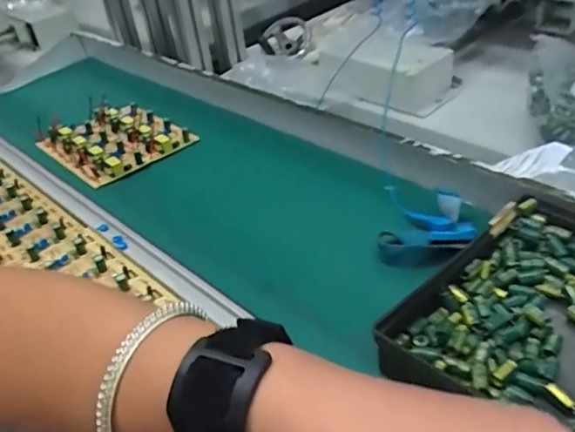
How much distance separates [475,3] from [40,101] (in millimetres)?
646

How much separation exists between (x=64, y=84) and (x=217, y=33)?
0.380 meters

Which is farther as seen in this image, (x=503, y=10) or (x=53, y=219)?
(x=503, y=10)

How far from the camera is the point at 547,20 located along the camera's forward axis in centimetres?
84.0

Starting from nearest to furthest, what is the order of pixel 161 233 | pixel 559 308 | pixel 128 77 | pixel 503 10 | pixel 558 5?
pixel 559 308 → pixel 161 233 → pixel 128 77 → pixel 558 5 → pixel 503 10

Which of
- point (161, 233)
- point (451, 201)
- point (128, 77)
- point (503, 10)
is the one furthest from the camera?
point (503, 10)

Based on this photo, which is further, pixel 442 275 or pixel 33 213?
pixel 33 213

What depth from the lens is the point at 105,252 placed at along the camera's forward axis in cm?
46.4

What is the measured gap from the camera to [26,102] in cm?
76.3

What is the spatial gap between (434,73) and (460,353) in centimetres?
59.9

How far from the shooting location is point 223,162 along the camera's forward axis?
52.8 centimetres

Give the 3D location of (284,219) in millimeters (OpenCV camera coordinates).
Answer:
(-3, 3, 505)

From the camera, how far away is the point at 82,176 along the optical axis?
1.822 ft

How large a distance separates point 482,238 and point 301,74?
52.6 centimetres

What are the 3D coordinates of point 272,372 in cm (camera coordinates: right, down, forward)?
(-0.5, 5.6, 19.9)

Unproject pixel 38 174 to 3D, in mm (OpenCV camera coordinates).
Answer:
(-261, -43, 585)

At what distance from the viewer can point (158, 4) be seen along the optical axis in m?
1.079

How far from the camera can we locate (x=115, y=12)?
111.0 centimetres

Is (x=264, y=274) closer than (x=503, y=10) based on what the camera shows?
Yes

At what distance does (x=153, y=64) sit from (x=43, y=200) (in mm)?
268

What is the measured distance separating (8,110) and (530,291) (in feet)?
2.257

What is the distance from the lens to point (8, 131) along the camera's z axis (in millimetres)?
756

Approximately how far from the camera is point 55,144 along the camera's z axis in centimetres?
58.6
